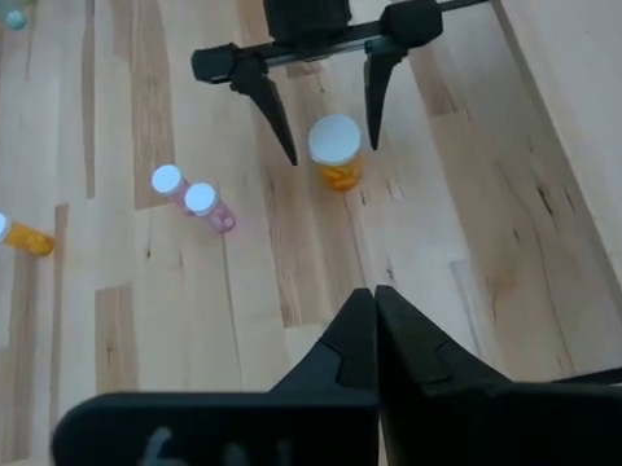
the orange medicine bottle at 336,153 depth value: 34 centimetres
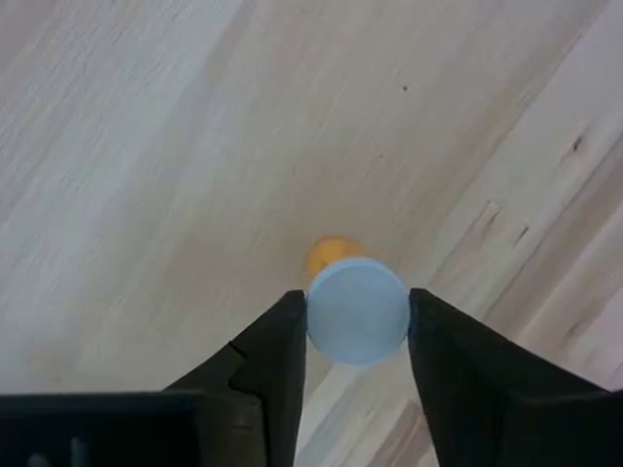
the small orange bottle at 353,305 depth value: 10 centimetres
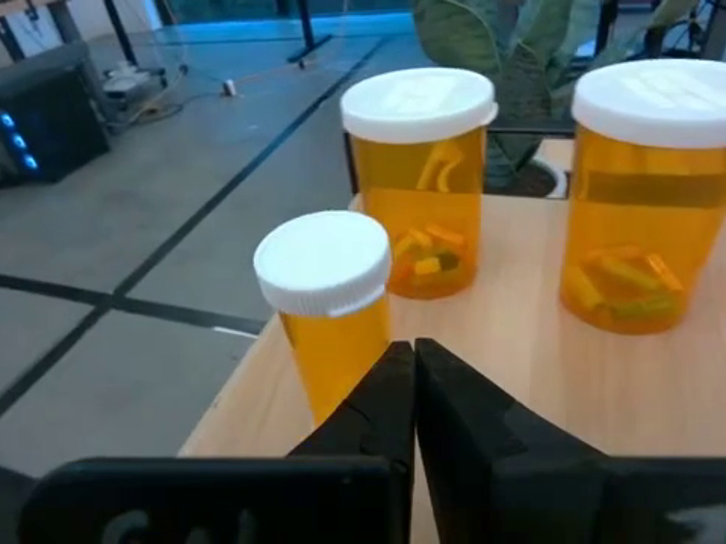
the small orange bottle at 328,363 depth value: 10 centimetres
